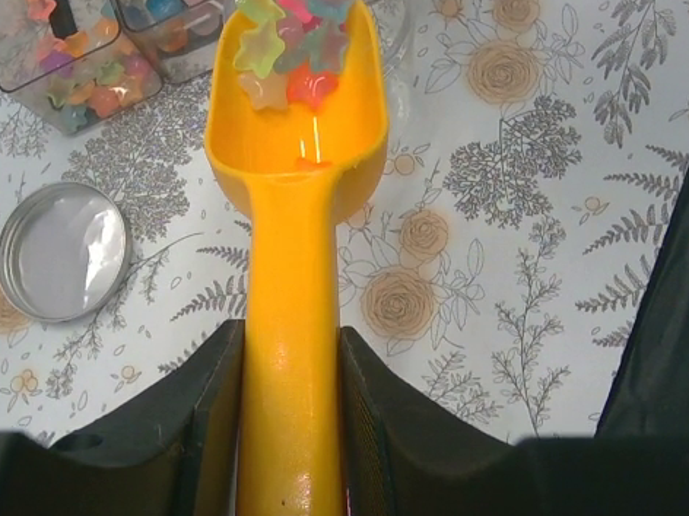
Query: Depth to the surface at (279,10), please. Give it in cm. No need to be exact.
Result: 21 cm
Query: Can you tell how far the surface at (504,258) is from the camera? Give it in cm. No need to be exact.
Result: 32 cm
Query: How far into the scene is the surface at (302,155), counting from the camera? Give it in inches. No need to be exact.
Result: 8 in
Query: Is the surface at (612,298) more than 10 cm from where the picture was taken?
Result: yes
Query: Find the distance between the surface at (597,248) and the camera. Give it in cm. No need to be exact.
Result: 31 cm
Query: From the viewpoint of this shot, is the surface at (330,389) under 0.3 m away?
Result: yes
